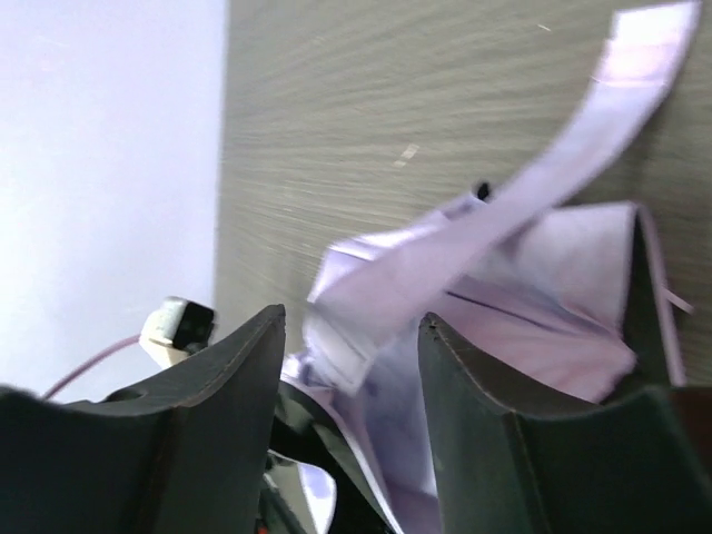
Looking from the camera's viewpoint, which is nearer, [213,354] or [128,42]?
[213,354]

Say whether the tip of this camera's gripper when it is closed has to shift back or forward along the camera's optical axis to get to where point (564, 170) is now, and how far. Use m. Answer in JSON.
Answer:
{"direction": "forward", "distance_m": 0.057}

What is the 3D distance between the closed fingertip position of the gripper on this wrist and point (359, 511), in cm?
11.0

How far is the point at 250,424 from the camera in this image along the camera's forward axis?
0.103 meters

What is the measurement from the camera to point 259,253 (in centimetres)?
53.6

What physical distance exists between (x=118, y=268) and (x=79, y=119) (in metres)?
0.215

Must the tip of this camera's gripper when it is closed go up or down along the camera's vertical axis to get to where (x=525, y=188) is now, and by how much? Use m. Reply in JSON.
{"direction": "up", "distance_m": 0.055}

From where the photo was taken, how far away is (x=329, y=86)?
393mm

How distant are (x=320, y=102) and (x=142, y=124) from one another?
360mm

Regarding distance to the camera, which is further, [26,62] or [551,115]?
[26,62]

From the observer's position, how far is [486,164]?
9.85 inches

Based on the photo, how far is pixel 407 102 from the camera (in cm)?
30.7

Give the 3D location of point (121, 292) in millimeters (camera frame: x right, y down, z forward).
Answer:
(-362, 39, 665)

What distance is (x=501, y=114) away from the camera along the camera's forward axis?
242 millimetres

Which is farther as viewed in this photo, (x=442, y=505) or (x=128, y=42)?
(x=128, y=42)

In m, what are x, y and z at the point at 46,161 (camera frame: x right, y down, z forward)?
(-0.419, -0.141, 0.579)

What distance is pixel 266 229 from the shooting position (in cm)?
51.8

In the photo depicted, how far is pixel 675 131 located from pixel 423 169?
148 millimetres

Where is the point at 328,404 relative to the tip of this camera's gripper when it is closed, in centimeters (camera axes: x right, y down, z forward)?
(-1.1, 4.7, 5.5)

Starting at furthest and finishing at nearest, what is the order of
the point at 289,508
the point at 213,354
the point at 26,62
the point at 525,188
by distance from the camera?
the point at 26,62, the point at 289,508, the point at 525,188, the point at 213,354

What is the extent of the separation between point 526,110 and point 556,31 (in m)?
0.038

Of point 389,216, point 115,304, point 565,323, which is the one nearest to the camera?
point 565,323

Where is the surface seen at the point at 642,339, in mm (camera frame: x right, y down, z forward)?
(115, 30, 174)

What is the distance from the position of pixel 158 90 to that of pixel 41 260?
29.2cm

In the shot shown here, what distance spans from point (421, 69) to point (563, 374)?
8.72 inches

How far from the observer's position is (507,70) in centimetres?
23.7

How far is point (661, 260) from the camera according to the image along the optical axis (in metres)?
0.177
